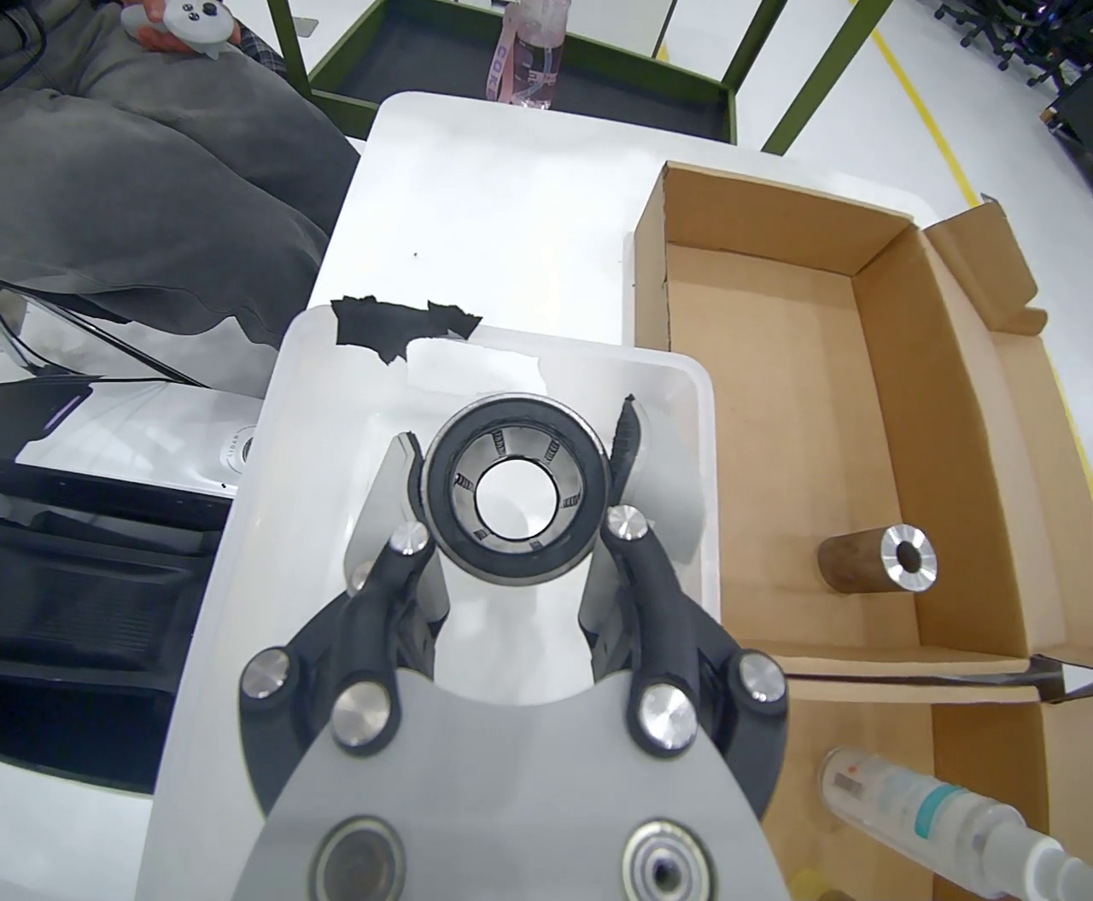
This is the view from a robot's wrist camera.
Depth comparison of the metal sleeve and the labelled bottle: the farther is the metal sleeve.
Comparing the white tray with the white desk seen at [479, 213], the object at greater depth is the white desk.
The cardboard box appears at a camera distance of 31.7 centimetres.
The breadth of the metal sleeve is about 3.8 centimetres.
